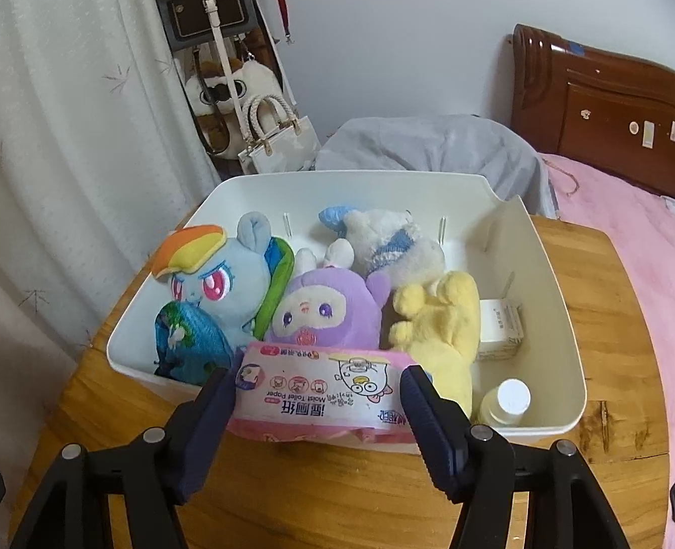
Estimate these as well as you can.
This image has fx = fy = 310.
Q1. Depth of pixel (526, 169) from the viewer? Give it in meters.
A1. 0.49 m.

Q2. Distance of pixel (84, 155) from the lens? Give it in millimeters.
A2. 317 mm, roughly.

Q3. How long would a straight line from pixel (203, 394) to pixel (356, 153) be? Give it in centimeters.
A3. About 64 cm, straight-line.

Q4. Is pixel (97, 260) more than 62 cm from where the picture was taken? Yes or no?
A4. No

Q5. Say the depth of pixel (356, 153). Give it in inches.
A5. 25 in.

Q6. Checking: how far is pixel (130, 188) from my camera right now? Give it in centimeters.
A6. Somewhere near 41 cm.

